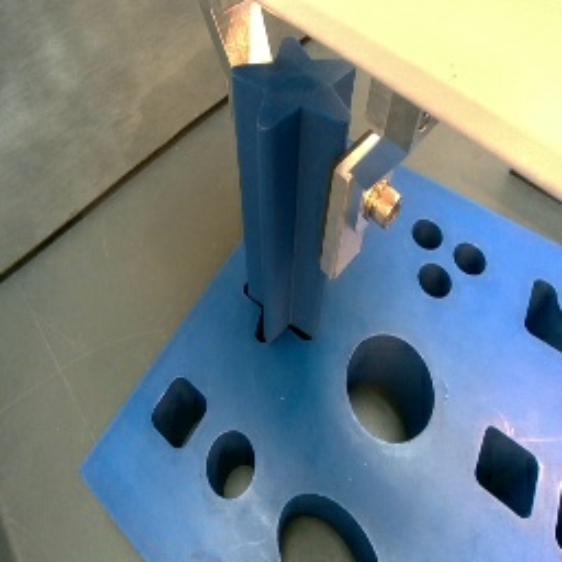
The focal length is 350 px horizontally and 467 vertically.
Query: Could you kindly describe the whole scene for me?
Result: A blue board with round, diamond-like and other cut-out holes lies on a dull grey-green surface. A tall blue peg with a star-shaped top stands at one of the openings, between the metallic fingers of a gripper. A pale, flat part of the equipment crosses the upper right corner.
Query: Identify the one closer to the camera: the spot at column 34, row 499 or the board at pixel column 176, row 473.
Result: The board at pixel column 176, row 473.
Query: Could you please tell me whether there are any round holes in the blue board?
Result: Yes, there are.
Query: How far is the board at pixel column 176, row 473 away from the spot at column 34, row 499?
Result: About 111mm.
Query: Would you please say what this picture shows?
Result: A gripper is holding a tall blue star-shaped peg at a matching opening in a blue board with holes of various shapes.
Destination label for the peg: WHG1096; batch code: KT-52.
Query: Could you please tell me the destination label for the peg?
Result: WHG1096
